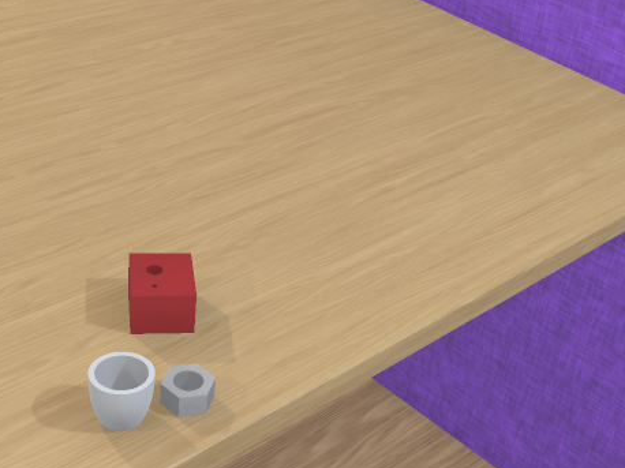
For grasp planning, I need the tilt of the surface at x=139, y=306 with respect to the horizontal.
90°
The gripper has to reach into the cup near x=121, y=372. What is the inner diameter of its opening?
4.1cm
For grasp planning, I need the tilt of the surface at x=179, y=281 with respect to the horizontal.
0°
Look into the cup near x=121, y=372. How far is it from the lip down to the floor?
3.6cm
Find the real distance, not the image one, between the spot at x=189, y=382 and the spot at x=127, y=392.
8.1cm
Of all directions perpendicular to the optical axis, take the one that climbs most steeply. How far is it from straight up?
33°
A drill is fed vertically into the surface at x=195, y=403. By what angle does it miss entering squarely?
88°
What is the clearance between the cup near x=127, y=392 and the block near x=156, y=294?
7.9cm
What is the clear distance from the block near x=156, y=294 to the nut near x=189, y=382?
6.6cm
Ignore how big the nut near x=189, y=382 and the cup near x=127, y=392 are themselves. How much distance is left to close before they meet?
1.0cm
